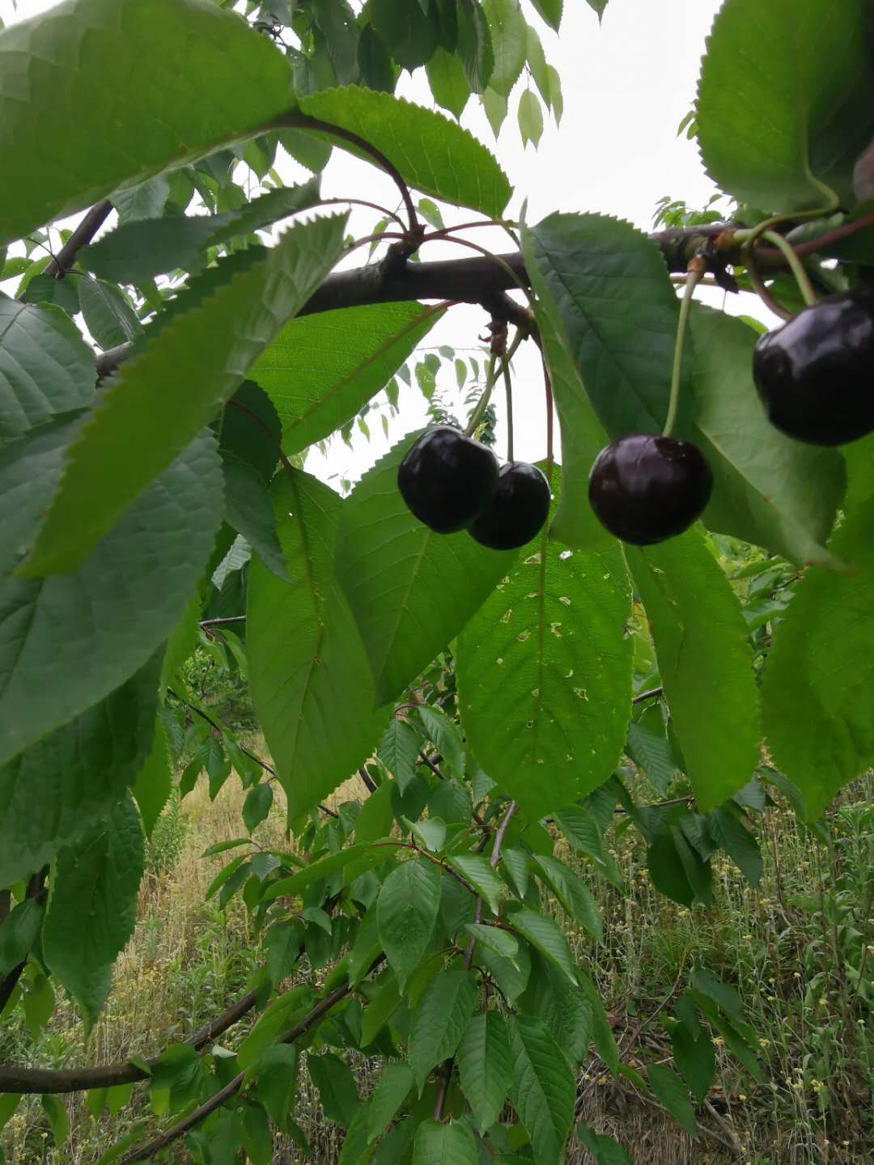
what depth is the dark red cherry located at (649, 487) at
Approx. 19.4 cm
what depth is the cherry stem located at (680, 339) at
Approx. 19.6 cm
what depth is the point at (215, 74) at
Approx. 20.1 cm
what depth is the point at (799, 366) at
Approx. 17.3 cm
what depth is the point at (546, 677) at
Approx. 29.3 cm
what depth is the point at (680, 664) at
Approx. 25.5 cm
